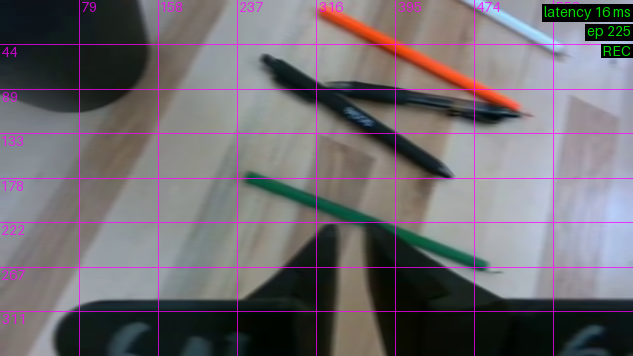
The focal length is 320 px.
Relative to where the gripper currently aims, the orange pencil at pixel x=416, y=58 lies 2.3 inches to the right and 2.4 inches up.
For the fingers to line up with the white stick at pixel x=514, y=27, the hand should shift 5.7 inches to the right.
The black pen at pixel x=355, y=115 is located 4.6 inches from the end effector's fingertips.
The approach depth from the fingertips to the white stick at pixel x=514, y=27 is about 7.2 inches.
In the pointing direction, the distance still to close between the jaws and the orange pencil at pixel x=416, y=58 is 5.9 inches.
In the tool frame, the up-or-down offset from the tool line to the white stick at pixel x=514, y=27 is 3.3 inches up.
